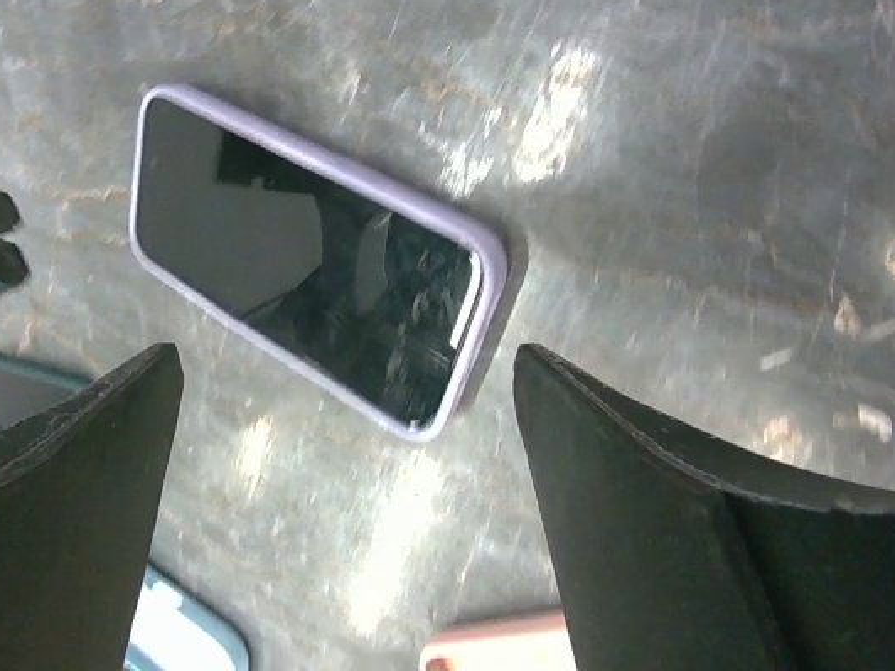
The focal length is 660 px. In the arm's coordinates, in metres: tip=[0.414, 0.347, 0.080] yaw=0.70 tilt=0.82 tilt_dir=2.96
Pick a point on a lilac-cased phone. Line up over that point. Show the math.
Lilac-cased phone: pixel (432, 214)
Where the gripper would land: (452, 298)
Error right in the image ~ -0.007 m
Error up in the image ~ 0.024 m
Image right, in the arm's axes = (cos(yaw), sin(yaw)) = (cos(0.70), sin(0.70)) = (0.765, 0.644)
Image up, in the arm's axes = (-sin(yaw), cos(yaw)) = (-0.644, 0.765)
Move = error right * image right + error up * image up = -0.007 * (0.765, 0.644) + 0.024 * (-0.644, 0.765) = (-0.021, 0.014) m
Goal = tip + move = (0.414, 0.347) + (-0.021, 0.014) = (0.393, 0.361) m
Distance to move = sqrt((-0.021)**2 + 0.014**2) = 0.025 m
Lined up before the move (within 0.02 m)? 0.025 >= 0.02, so no
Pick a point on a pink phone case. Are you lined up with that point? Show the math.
Pink phone case: pixel (525, 644)
Where the gripper would land: (452, 298)
Error right in the image ~ 0.026 m
Error up in the image ~ -0.118 m
Image right, in the arm's axes = (cos(yaw), sin(yaw)) = (cos(0.70), sin(0.70)) = (0.765, 0.644)
Image up, in the arm's axes = (-sin(yaw), cos(yaw)) = (-0.644, 0.765)
Move = error right * image right + error up * image up = 0.026 * (0.765, 0.644) + (-0.118) * (-0.644, 0.765) = (0.096, -0.074) m
Goal = tip + move = (0.414, 0.347) + (0.096, -0.074) = (0.510, 0.273) m
Distance to move = sqrt(0.096**2 + (-0.074)**2) = 0.121 m
Lined up (within 0.02 m)? 0.121 >= 0.02, so no
